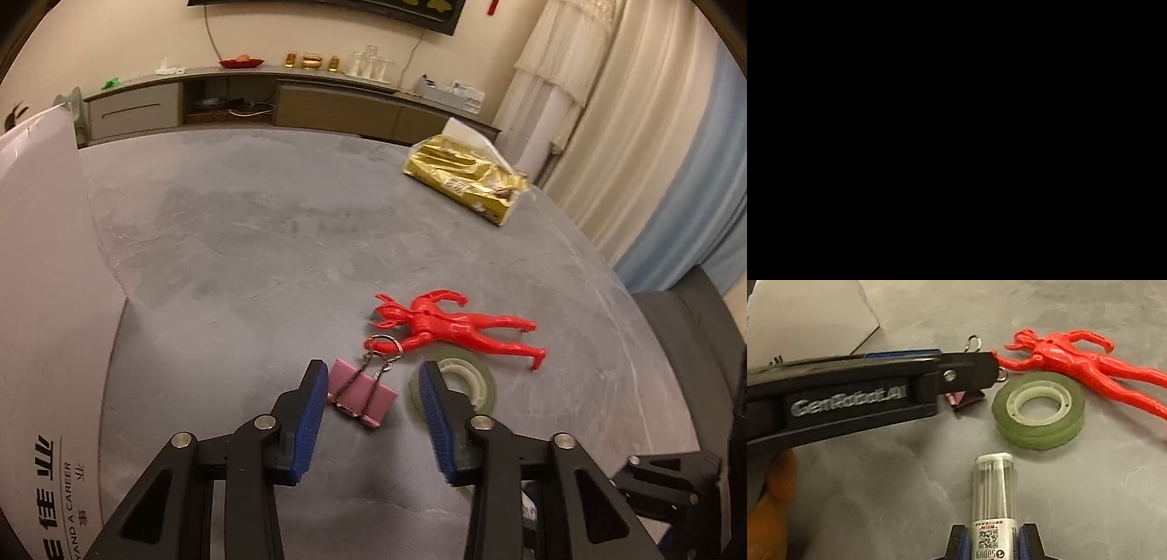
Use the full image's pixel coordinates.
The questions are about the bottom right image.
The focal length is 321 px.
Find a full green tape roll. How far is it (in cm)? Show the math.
Position in the image: (1039, 410)
Edges: (991, 410), (1085, 410)
Size in pixels = 1085 − 991 = 94 px
Actual size ≈ 4.8 cm
Depth = focal length × actual size / size in pixels = 321 × 4.8 / 94 = 16.4 cm
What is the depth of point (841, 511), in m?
0.160
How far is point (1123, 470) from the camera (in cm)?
14.0
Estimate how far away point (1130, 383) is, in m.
0.170
